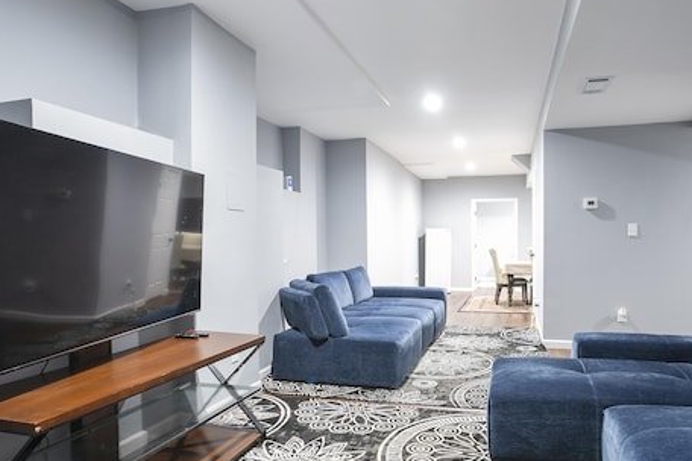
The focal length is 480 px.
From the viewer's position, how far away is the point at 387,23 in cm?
300

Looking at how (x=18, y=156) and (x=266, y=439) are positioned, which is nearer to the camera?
(x=18, y=156)

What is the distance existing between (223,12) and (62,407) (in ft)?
7.47

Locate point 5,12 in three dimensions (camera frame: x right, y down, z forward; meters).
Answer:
(-1.47, -0.94, 2.17)

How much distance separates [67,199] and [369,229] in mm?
4739

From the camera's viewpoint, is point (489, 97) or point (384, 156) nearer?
point (489, 97)

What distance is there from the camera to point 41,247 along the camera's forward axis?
1.77 metres

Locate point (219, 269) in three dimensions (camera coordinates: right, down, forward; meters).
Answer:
(-0.78, 0.24, 3.05)

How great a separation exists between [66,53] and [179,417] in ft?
6.18

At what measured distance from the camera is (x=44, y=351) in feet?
5.88

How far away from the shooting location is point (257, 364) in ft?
12.2

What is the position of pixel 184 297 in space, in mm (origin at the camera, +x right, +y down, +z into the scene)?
(-848, 359, 2591)

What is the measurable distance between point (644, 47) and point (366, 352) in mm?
2767

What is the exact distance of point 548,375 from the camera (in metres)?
2.43

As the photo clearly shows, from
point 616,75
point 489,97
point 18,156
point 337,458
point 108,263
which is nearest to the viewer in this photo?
point 18,156

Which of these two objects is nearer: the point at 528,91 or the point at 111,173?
the point at 111,173

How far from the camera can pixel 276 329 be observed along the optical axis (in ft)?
13.9

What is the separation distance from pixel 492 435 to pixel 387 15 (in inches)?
96.7

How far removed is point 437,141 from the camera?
667cm

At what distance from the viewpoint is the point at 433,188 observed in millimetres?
10575

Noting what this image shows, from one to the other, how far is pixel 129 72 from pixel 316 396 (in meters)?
2.47

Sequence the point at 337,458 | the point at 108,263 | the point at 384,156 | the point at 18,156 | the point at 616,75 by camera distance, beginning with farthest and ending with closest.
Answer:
the point at 384,156, the point at 616,75, the point at 337,458, the point at 108,263, the point at 18,156

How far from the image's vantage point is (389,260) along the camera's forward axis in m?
7.51
